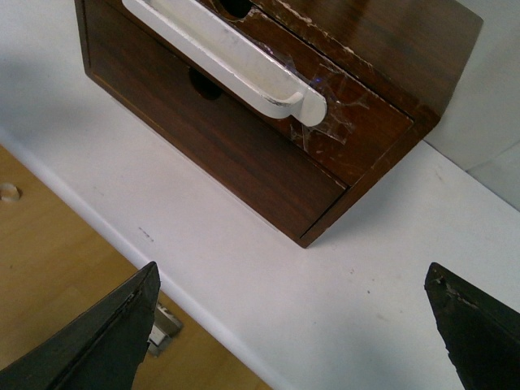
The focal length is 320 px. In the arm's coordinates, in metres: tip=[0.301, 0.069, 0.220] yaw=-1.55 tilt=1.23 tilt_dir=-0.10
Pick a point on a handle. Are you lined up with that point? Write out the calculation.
Handle: at (214, 45)
Where the gripper would land if it went straight down: (181, 387)
Offset right in the picture ≈ -0.035 m, ignoring height (the point only appears right of the landing spot because of the viewpoint)
Offset up in the picture ≈ 0.212 m
Picture right, in the arm's axes = (cos(yaw), sin(yaw)) = (cos(-1.55), sin(-1.55)) = (0.021, -1.000)
Picture up, in the arm's axes = (-sin(yaw), cos(yaw)) = (1.000, 0.021)
Move = offset right * picture right + offset up * picture up = -0.035 * (0.021, -1.000) + 0.212 * (1.000, 0.021) = (0.211, 0.039) m
New position = tip + move = (0.301, 0.069) + (0.211, 0.039) = (0.512, 0.108) m
Length of the move = sqrt(0.211^2 + 0.039^2) = 0.215 m
Lined up (within 0.02 m)? 0.215 >= 0.02, so no
